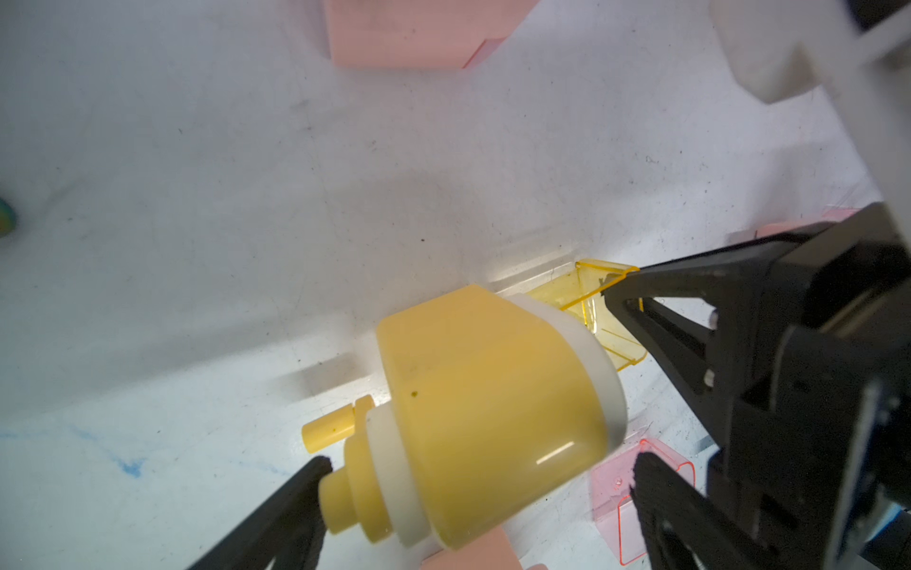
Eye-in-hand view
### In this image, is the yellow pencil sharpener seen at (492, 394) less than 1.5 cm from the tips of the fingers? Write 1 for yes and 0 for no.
0

